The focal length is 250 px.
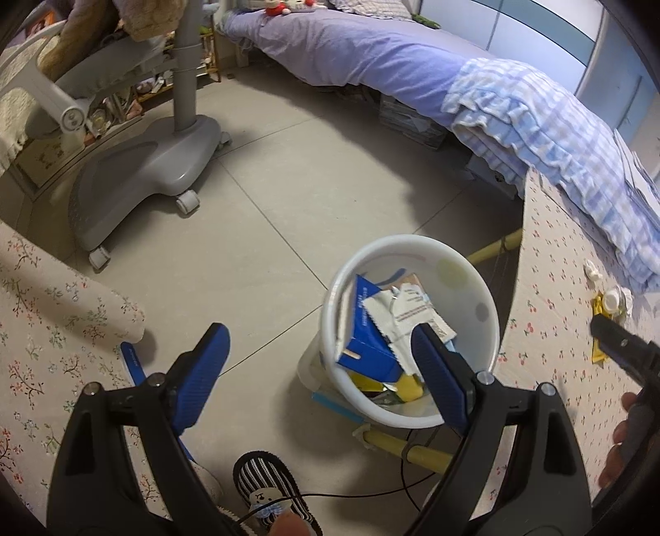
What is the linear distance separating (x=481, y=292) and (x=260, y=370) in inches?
15.94

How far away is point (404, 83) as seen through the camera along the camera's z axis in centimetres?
54.7

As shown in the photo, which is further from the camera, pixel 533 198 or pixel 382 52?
pixel 382 52

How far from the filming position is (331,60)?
67.4 centimetres

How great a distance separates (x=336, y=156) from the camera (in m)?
0.762

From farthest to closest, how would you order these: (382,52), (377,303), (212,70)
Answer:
(212,70) > (382,52) > (377,303)

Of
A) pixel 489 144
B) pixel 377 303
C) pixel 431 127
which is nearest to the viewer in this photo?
pixel 377 303

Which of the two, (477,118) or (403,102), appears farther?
(403,102)

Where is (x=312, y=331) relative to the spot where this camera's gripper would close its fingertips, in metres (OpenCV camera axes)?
(-0.015, 0.109, 0.368)

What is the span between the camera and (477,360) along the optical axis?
212mm

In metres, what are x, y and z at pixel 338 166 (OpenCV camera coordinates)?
(0.057, -0.283, 0.739)

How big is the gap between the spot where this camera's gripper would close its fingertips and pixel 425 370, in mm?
60

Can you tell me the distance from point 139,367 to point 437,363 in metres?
0.572

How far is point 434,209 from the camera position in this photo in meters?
0.683

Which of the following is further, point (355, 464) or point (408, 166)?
point (408, 166)

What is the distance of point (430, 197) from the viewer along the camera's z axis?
70.5 centimetres

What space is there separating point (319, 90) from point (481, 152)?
0.822 meters

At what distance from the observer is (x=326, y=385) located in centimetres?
33.1

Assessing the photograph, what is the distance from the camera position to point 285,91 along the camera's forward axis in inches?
39.25

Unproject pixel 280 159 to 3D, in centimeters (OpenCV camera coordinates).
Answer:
(-12.2, -31.0, 74.0)

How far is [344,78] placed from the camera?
701mm

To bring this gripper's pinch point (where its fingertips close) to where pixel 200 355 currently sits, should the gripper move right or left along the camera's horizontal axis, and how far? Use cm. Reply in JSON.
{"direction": "left", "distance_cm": 4.4}

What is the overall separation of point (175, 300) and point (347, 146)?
69.3 cm

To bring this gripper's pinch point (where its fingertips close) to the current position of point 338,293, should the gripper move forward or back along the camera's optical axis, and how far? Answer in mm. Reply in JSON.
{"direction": "forward", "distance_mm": 79}

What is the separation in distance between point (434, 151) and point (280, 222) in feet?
2.161

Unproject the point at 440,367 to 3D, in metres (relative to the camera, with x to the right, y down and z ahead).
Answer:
(0.044, 0.040, 0.080)

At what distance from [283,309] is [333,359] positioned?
13.58 inches
